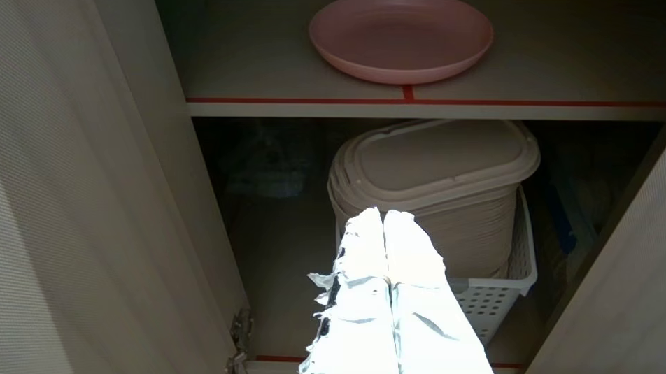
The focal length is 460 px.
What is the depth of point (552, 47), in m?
0.506
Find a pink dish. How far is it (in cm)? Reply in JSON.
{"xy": [394, 40], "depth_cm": 53.5}
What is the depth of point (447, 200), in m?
0.518
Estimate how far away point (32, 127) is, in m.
0.250
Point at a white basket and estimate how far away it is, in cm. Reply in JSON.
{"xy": [485, 295], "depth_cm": 59.8}
